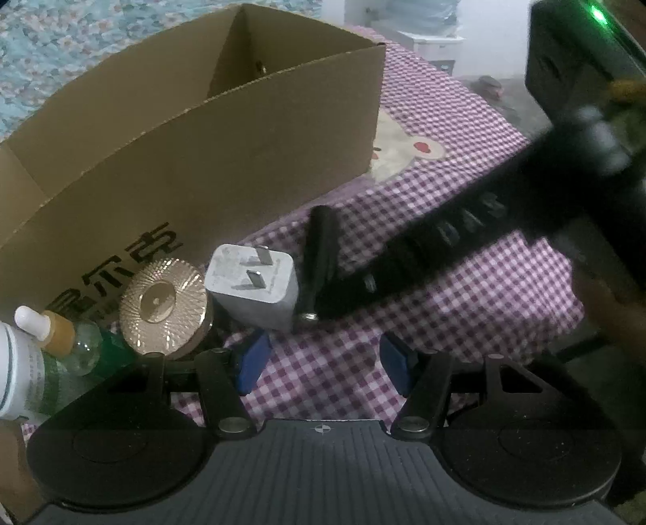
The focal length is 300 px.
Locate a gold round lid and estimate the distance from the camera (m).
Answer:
[164,305], 0.135 m

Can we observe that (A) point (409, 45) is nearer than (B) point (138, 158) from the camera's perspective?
No

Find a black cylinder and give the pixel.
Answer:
(321, 250)

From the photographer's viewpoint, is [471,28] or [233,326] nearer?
[233,326]

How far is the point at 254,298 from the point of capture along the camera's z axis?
14.1 centimetres

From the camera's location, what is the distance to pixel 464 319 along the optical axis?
0.190 meters

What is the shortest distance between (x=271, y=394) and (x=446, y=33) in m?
1.138

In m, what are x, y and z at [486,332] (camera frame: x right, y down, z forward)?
(0.111, 0.048, 0.184)

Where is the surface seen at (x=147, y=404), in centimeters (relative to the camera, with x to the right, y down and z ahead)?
(-4.4, 3.5, 6.0)

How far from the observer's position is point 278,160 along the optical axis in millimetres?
176

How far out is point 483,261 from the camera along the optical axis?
0.210 meters

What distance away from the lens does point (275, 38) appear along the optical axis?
23.2 cm

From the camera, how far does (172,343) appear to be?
130 millimetres

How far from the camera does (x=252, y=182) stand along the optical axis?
0.177m

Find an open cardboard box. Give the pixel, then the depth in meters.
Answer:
[194,133], 0.123 meters

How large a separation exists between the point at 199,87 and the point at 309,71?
8.63 inches

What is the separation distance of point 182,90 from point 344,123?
210 millimetres

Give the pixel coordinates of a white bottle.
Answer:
[18,372]

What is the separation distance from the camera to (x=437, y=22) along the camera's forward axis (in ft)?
2.310

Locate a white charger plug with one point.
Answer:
[254, 288]

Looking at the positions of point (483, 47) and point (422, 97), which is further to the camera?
point (483, 47)

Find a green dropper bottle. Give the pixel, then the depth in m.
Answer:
[77, 343], 0.112 m

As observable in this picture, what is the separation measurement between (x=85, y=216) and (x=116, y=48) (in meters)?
0.843
